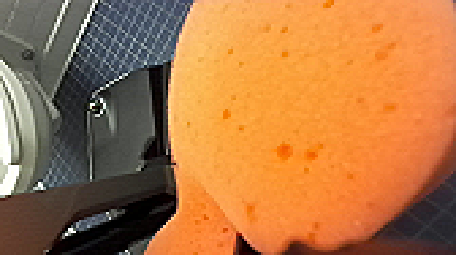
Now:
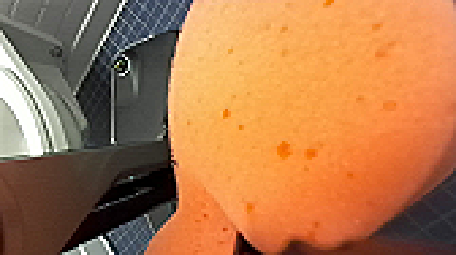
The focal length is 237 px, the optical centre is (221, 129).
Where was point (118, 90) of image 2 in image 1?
[94, 132]
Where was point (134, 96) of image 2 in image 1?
[111, 136]
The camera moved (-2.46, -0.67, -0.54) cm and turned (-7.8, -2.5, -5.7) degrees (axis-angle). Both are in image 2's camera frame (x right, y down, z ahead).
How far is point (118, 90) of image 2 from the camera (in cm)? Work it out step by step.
Match in image 1: (94, 132)
Lens distortion: small
Without the rotation = (94, 132) rotated by (7.8, 2.5, 5.7) degrees = (108, 88)
Parallax in x = 108 − 118 = -10 px
Pixels from centre = 108 − 221 = -113 px
Depth = (focal length × move right − pixels from centre × move ahead) / parallax = (237 × (-2.46) − (-113) × (-0.54)) / (-10) = (-583.02 − 61.02) / (-10) = -644.04 / (-10) = 64.4 cm
